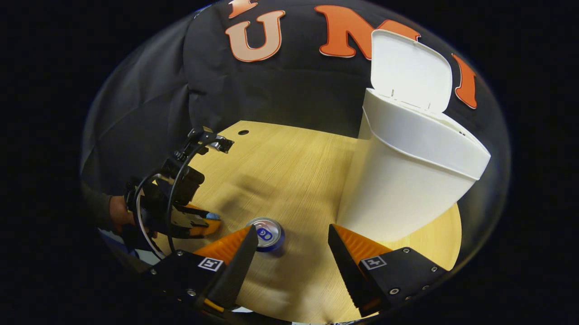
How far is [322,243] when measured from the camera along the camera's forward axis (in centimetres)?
24.4

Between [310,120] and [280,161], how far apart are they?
269 millimetres

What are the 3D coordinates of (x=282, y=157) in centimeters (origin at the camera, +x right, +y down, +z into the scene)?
(-2.8, -3.6, 47.5)

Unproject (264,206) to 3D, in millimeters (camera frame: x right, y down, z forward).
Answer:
(-62, 104, 324)

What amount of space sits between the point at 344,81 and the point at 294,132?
1.063 ft

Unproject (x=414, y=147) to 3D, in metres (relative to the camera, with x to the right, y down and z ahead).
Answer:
(0.116, -0.021, 0.099)

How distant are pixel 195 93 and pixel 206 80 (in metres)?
0.091

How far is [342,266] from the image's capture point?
3.30 inches

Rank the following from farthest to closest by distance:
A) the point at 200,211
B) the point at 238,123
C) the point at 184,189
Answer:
the point at 238,123, the point at 200,211, the point at 184,189

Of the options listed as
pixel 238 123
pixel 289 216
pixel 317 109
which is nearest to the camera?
pixel 289 216

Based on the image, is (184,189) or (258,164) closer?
(184,189)

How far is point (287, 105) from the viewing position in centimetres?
56.9

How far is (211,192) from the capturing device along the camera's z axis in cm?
35.6

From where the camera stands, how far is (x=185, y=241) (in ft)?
0.744

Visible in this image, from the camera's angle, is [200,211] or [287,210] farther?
[287,210]

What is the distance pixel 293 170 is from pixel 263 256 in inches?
10.88

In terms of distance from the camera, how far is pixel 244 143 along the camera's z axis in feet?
1.841

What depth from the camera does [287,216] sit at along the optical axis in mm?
301

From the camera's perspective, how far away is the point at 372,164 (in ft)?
0.474

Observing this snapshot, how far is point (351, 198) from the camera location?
20.3 cm

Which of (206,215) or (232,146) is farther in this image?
(232,146)

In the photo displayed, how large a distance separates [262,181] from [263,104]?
0.442 metres

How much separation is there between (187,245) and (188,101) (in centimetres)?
71.5
